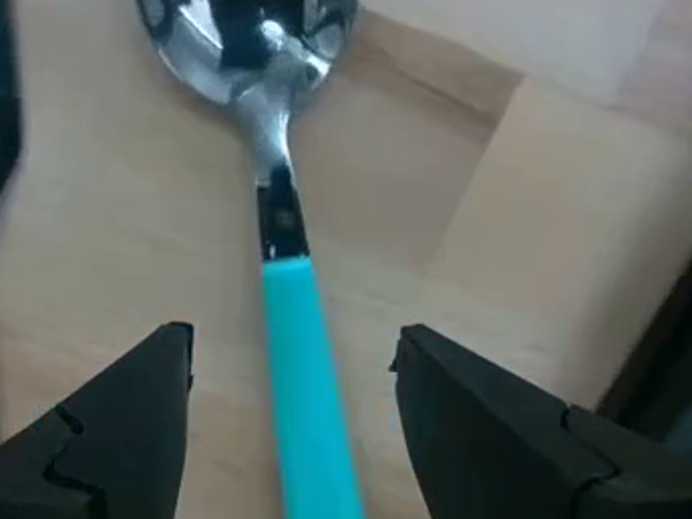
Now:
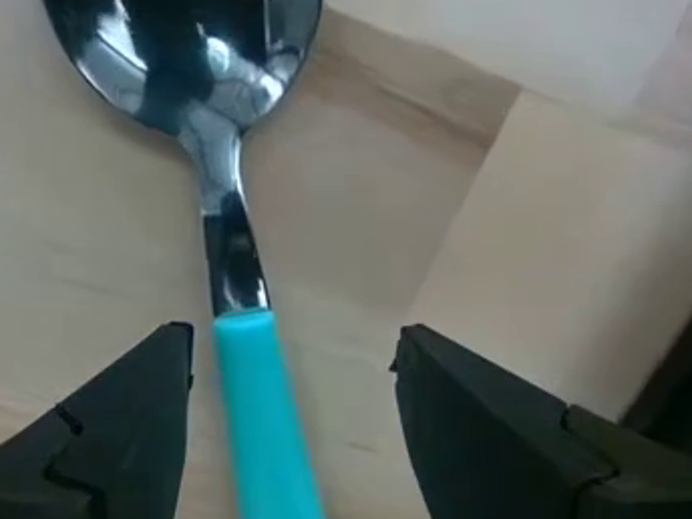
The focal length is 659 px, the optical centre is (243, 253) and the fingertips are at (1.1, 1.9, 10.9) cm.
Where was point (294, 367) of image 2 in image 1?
[330, 318]
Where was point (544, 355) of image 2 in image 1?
[545, 324]
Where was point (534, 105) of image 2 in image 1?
[533, 91]
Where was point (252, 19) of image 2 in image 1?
[296, 2]
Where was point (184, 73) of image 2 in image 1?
[242, 51]
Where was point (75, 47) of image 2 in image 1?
[155, 30]
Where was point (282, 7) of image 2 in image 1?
out of view
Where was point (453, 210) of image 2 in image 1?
[465, 180]
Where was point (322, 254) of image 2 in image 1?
[355, 217]
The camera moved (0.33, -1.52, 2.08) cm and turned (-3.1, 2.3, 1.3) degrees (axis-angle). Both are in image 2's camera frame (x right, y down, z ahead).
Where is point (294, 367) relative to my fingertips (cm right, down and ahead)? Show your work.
Match in image 1: (330, 318)
Lens distortion: small
Corrected for the turn = (330, 318) rotated by (3.1, -2.3, -1.3) degrees = (304, 280)
Shift in y = 280 − 367 = -87 px
Pixels from centre = 280 − 253 = 27 px
Depth = (focal length × move down − pixels from centre × move ahead) / shift = (659 × (-1.52) − 27 × 2.08) / (-87) = (-1001.68 − 56.16) / (-87) = -1057.84 / (-87) = 12.2 cm
Right of the camera = (x − centre x) × depth / focal length = (294 − 243) × 12.2 / 659 = 0.9 cm
Down from the camera = (y − centre y) × depth / focal length = (367 − 253) × 12.2 / 659 = 2.1 cm
Offset = (right, down, depth) − fingertips = (0.9, 2.1, 12.2) − (1.1, 1.9, 10.9) = (-0.2, 0.2, 1.3) cm
Between the fingers? maybe
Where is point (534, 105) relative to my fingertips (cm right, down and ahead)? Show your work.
Match in image 1: (533, 91)
Lens distortion: small
Corrected for the turn = (533, 91) rotated by (3.1, -2.3, -1.3) degrees = (502, 49)
Shift in y = 49 − 105 = -56 px
Pixels from centre = 49 − 253 = -204 px
Depth = (focal length × move down − pixels from centre × move ahead) / shift = (659 × (-1.52) − (-204) × 2.08) / (-56) = (-1001.68 − (-424.32)) / (-56) = -577.36 / (-56) = 10.3 cm
Right of the camera = (x − centre x) × depth / focal length = (534 − 243) × 10.3 / 659 = 4.5 cm
Down from the camera = (y − centre y) × depth / focal length = (105 − 253) × 10.3 / 659 = -2.3 cm
Offset = (right, down, depth) − fingertips = (4.5, -2.3, 10.3) − (1.1, 1.9, 10.9) = (3.4, -4.2, -0.6) cm
Between the fingers? no
